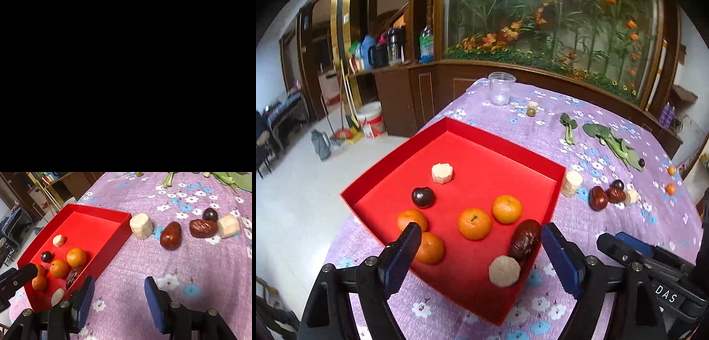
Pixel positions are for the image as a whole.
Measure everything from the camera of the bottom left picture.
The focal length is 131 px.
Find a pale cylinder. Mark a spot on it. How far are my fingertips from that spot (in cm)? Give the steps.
Where the fingertips would meet: at (119, 281), depth ≈ 12.9 cm
Pale cylinder: at (141, 226), depth ≈ 19.5 cm
Ahead = object depth − fingertip depth = 19.5 − 12.9 = 6.6 cm
Right of the fingertips ≈ 3.3 cm
Down from the fingertips ≈ -6.5 cm
Straight-line distance = √(ahead² + right² + down²) = √(6.6² + 3.3² + (-6.5)²) = 9.8 cm
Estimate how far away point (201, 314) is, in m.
0.067
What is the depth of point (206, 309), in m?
0.108
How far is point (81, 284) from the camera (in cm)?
18.0
